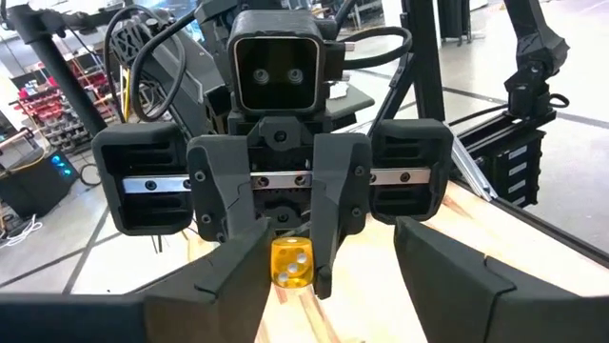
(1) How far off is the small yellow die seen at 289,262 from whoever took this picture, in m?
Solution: around 0.103m
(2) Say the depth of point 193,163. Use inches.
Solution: around 5.7in
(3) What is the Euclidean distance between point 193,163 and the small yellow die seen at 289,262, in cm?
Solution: around 7.1cm
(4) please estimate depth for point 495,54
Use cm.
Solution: around 332.9cm
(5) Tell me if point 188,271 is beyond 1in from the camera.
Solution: yes
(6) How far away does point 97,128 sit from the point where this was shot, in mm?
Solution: around 795mm
